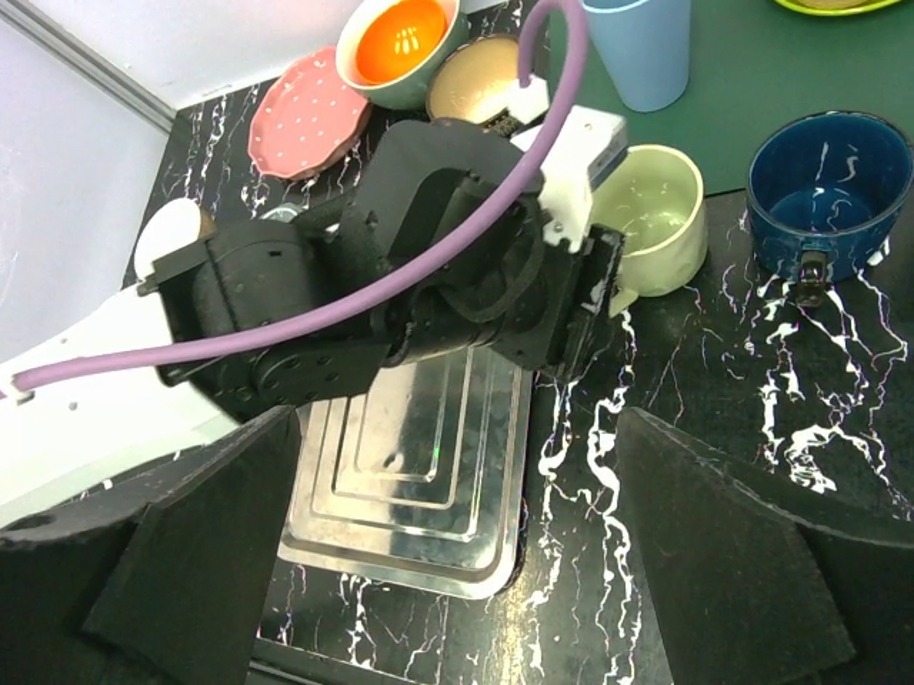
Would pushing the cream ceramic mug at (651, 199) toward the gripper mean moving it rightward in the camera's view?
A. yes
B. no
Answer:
B
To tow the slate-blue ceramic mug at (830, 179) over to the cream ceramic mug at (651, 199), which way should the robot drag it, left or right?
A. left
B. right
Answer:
A
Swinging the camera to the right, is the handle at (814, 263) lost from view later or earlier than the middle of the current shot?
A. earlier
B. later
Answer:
B
